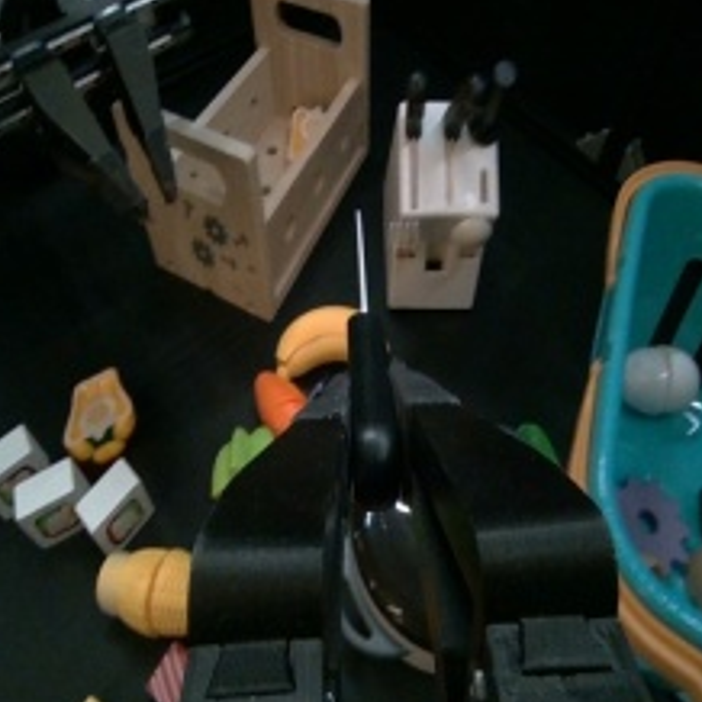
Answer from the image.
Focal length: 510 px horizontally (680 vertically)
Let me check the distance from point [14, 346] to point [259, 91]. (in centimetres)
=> 29.1 cm
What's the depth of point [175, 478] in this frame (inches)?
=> 14.5 in
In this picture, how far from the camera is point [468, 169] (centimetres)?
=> 35.1 cm
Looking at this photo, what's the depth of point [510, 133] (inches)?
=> 22.0 in
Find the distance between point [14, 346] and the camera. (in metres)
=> 0.438 m
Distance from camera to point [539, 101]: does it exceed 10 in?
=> Yes
